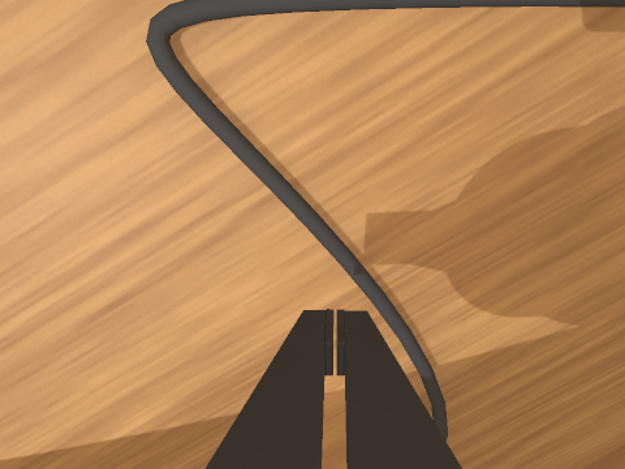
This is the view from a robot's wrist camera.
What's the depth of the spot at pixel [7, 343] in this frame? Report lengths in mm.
149 millimeters.
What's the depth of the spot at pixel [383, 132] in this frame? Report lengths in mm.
130 millimeters.
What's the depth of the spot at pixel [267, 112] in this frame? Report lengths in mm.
126 millimeters.
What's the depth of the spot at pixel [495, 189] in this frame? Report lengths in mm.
139 millimeters.
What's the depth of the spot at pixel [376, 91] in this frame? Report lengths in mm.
125 millimeters.
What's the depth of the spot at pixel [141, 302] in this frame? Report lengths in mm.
147 millimeters.
